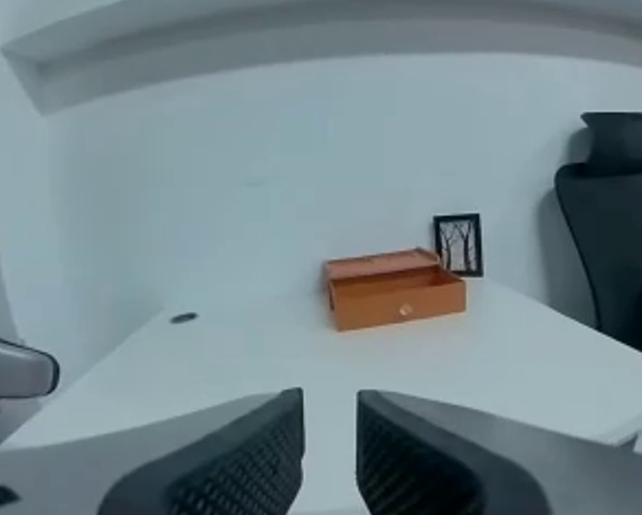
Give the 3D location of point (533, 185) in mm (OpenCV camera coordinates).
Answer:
(623, -199, 863)

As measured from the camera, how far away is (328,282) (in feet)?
2.404

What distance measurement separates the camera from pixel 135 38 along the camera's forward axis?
0.703m

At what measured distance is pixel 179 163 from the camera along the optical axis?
78.1 centimetres

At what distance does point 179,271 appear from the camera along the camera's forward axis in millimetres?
834

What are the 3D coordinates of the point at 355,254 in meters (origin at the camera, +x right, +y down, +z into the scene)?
(0.089, -0.008, 0.859)

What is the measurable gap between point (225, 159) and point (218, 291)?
1.121ft

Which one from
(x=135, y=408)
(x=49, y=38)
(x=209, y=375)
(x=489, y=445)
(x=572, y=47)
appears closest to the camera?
(x=489, y=445)

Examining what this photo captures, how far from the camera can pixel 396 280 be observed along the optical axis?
28.97 inches

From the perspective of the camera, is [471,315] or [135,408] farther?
[471,315]

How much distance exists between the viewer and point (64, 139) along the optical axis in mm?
741

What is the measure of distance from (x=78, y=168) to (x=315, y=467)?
911 mm

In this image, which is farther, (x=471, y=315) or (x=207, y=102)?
(x=207, y=102)

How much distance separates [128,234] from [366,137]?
673 mm

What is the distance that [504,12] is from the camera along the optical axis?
29.91 inches

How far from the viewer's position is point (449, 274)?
0.669m

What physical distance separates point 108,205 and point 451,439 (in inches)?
37.22

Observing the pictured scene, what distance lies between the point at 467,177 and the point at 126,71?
96.4 cm

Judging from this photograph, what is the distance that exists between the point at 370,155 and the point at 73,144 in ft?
2.649

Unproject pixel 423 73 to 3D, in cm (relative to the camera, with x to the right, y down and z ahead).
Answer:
(27.5, -48.5, 78.4)

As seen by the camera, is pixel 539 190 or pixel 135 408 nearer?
pixel 135 408

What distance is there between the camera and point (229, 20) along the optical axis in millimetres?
717

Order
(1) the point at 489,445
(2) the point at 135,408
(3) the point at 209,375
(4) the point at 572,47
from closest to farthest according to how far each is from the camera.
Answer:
(1) the point at 489,445
(2) the point at 135,408
(3) the point at 209,375
(4) the point at 572,47
